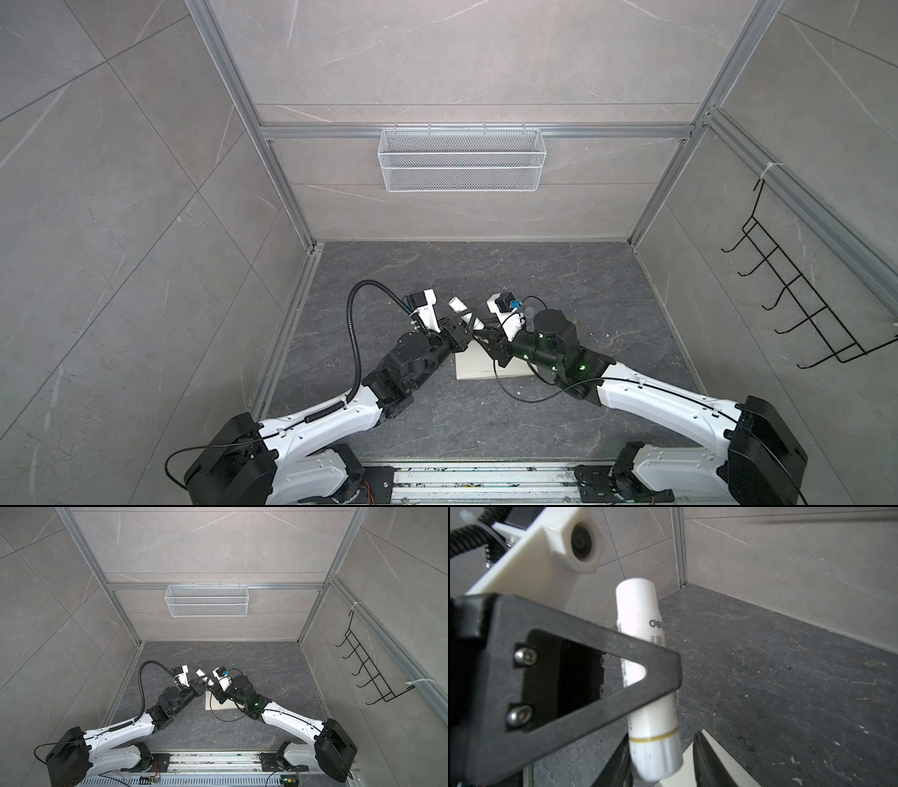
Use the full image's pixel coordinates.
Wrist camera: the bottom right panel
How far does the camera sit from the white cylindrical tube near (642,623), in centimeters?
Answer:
roughly 8.0 cm
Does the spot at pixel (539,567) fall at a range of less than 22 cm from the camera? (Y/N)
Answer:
Y
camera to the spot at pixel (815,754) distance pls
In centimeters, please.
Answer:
roughly 26.1 cm
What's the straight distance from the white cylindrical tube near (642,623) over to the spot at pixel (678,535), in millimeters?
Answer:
roughly 746 mm
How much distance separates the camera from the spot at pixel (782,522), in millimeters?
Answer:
roughly 423 mm
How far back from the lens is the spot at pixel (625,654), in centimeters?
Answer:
roughly 6.8 cm
